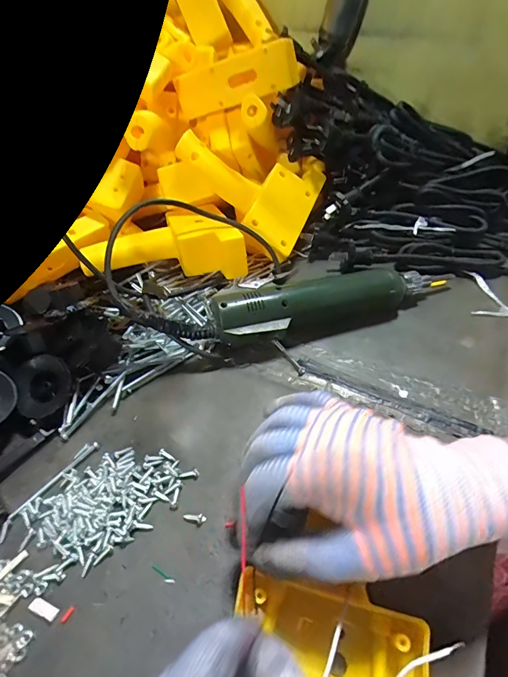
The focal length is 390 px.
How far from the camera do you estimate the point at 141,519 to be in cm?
26.4

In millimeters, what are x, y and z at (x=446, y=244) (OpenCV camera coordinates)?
(215, -105, 439)

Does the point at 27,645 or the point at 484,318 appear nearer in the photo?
the point at 27,645

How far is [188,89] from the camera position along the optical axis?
1.423 feet

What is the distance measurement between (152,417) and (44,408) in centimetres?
8.4

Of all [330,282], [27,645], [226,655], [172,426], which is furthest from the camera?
[330,282]

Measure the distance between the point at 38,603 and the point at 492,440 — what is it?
0.913ft

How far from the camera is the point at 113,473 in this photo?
282 mm

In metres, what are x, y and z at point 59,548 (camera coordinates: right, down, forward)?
(-0.124, 0.134, 0.251)

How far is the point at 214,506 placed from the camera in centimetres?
26.9

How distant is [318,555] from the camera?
0.192m

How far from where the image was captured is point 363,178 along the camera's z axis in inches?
18.24

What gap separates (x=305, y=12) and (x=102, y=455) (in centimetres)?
59.4

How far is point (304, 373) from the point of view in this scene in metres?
0.342

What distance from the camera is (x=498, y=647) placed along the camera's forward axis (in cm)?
27.4

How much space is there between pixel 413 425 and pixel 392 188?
290 millimetres

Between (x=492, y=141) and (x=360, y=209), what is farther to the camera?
(x=492, y=141)

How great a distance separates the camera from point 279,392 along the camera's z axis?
331 mm

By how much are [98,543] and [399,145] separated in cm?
49.0

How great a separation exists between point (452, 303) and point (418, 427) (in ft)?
0.528

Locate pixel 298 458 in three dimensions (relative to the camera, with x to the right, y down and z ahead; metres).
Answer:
(0.023, 0.062, 0.203)

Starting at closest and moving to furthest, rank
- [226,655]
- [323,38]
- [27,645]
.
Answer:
[226,655] → [27,645] → [323,38]
